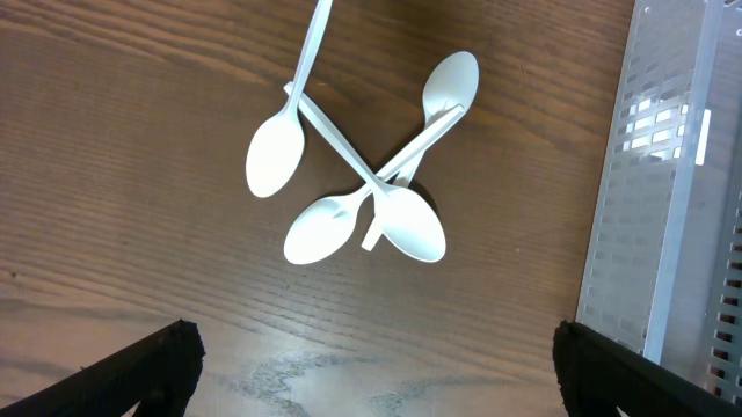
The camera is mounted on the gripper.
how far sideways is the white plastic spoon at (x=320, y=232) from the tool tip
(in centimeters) 3.7 centimeters to the left
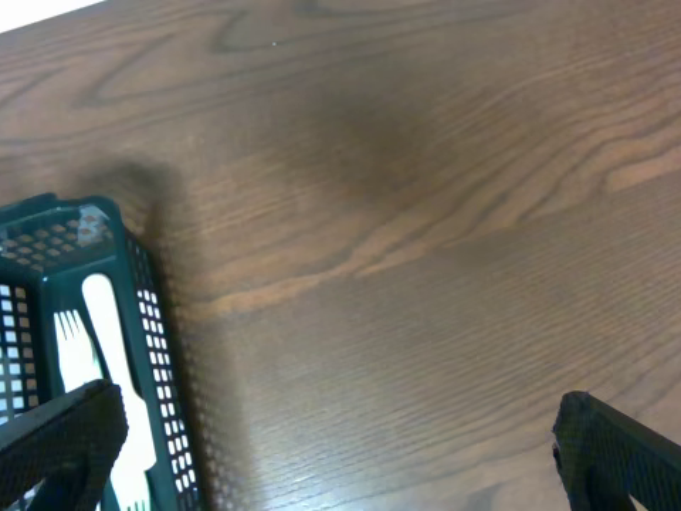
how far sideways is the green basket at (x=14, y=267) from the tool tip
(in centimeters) 25.1 centimeters to the left
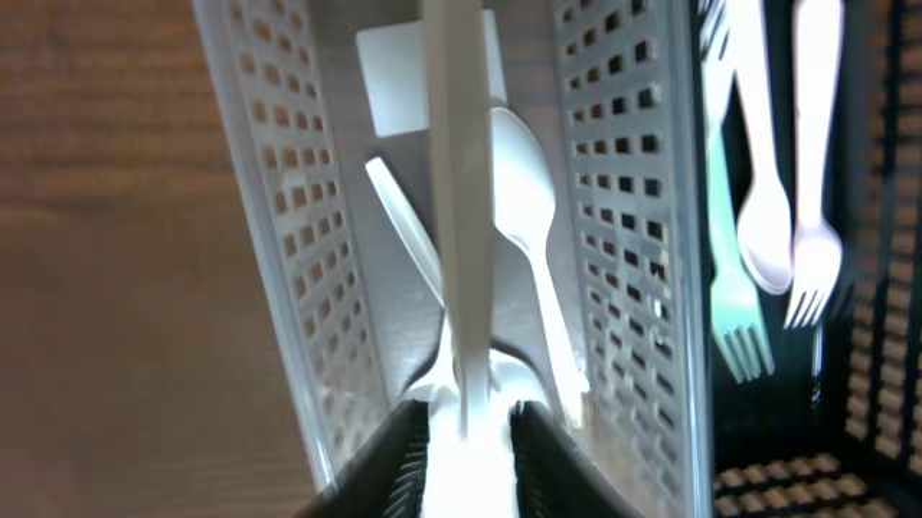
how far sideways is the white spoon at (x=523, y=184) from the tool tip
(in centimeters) 2.7 centimeters to the right
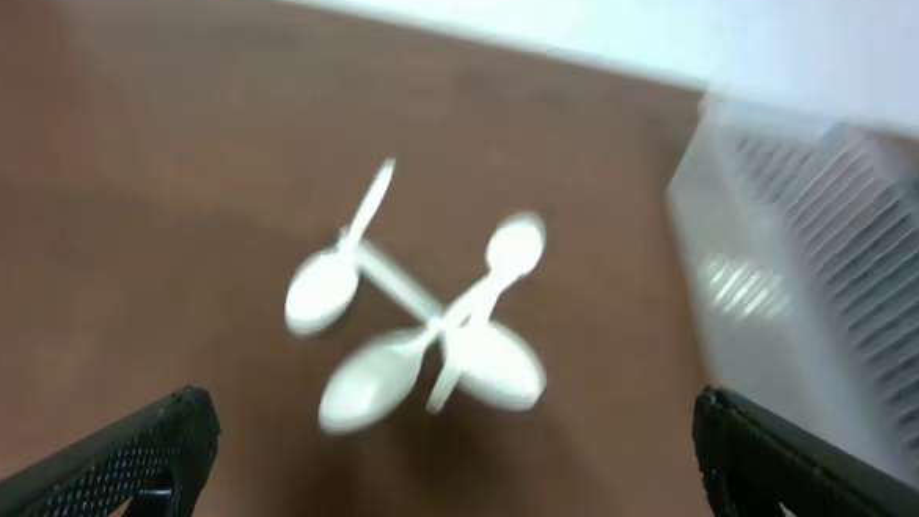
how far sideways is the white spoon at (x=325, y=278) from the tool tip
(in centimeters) 7.5 centimeters to the left
